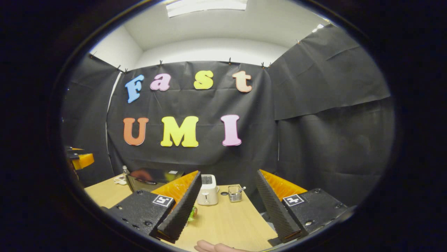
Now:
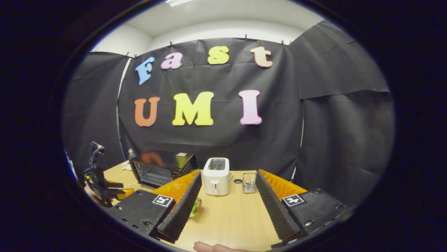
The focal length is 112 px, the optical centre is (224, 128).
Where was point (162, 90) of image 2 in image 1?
[151, 111]
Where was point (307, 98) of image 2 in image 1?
[281, 119]
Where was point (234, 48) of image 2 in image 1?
[218, 73]
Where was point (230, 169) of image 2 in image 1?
[216, 184]
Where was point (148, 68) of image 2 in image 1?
[138, 86]
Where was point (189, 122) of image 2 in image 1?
[176, 144]
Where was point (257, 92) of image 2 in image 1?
[237, 117]
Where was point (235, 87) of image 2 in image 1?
[217, 112]
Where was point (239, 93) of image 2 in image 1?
[221, 118]
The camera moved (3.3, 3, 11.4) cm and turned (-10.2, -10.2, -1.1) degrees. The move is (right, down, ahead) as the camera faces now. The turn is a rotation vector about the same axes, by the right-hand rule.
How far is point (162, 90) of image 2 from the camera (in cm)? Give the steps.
In image 1: (151, 111)
Lens distortion: too large to triangulate
Estimated depth: about 85.9 cm
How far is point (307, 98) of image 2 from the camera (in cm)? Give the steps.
In image 1: (281, 119)
Lens distortion: too large to triangulate
Estimated depth: about 69.1 cm
